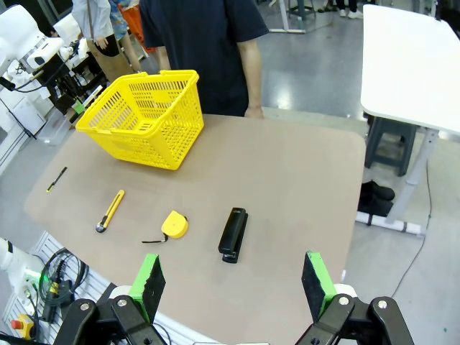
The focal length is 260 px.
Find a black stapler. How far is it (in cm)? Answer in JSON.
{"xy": [233, 231], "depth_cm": 53.3}
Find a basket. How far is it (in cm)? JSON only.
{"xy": [155, 136], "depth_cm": 58.9}
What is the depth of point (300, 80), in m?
2.347
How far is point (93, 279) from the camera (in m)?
0.759
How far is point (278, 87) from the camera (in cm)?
234.7
